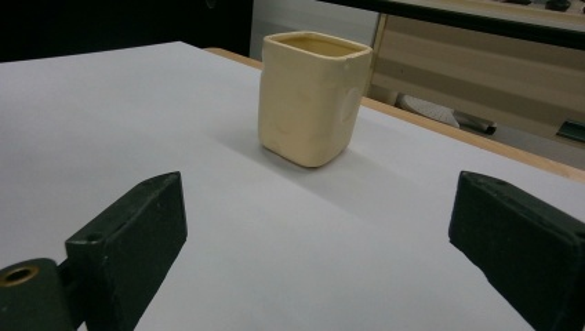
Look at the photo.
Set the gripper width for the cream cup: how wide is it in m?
0.096 metres
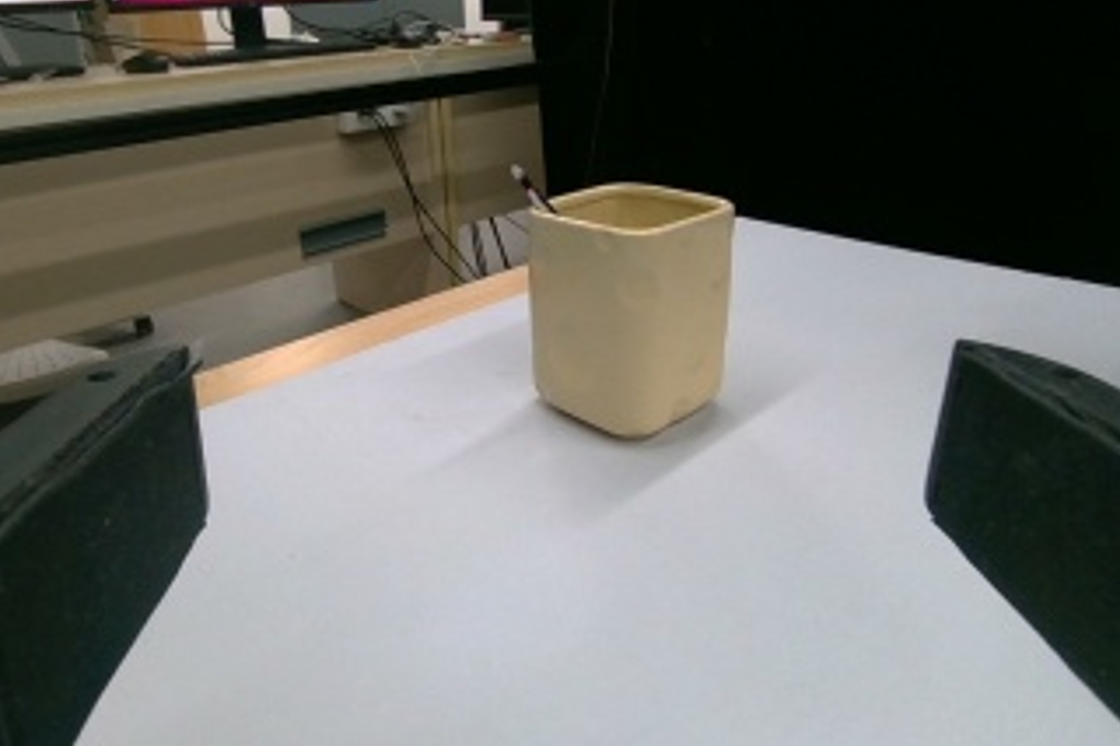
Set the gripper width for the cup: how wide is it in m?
0.097 metres
